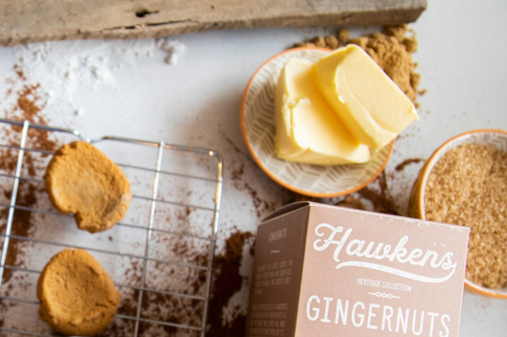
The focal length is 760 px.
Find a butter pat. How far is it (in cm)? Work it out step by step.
Pixel: (364, 96)
Edge pixels: (327, 56), (397, 133)
Apparent span = √((397 − 327)² + (133 − 56)²) = 104 px
Actual span ≈ 6.2 cm
Depth = focal length × actual span / apparent span = 760 × 6.2 / 104 = 45.3 cm
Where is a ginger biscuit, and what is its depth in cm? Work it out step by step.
Pixel: (87, 186)
Edge pixels: (56, 151), (117, 220)
Apparent span = √((117 − 56)² + (220 − 151)²) = 92 px
Actual span ≈ 5.5 cm
Depth = focal length × actual span / apparent span = 760 × 5.5 / 92 = 45.4 cm
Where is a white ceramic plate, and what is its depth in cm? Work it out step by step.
Pixel: (295, 169)
Edge pixels: (249, 81), (344, 194)
Apparent span = √((344 − 249)² + (194 − 81)²) = 148 px
Actual span ≈ 9.3 cm
Depth = focal length × actual span / apparent span = 760 × 9.3 / 148 = 47.8 cm
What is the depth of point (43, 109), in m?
0.479
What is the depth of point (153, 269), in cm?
47.4
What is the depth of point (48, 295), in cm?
43.6
